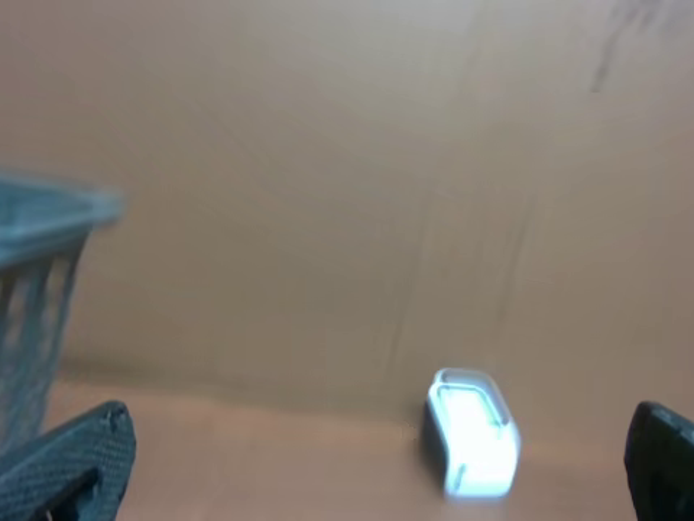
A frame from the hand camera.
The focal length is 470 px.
Is the spot at (133, 31) less than 37 centimeters out from the lens? -> no
Quick one: depth of the spot at (496, 216) in centimetres? Answer in a sentence. -> Measured from the camera, the spot at (496, 216) is 64.8 centimeters away.
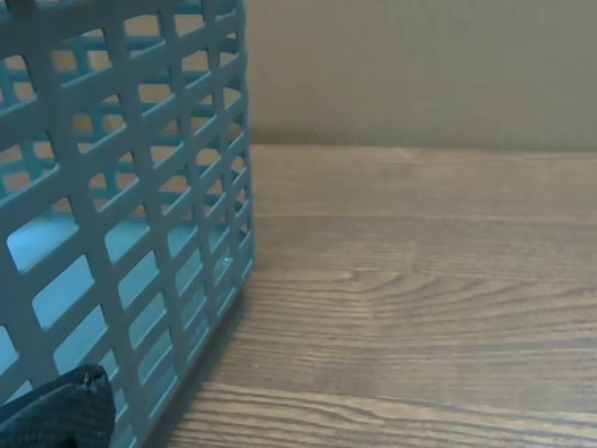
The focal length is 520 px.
Is the spot at (436, 417) less than 20 centimeters out from the lens? -> no
Quick one: depth of the spot at (192, 3) in centimetres? Answer in a sentence. -> Measured from the camera, the spot at (192, 3) is 23.6 centimeters away.
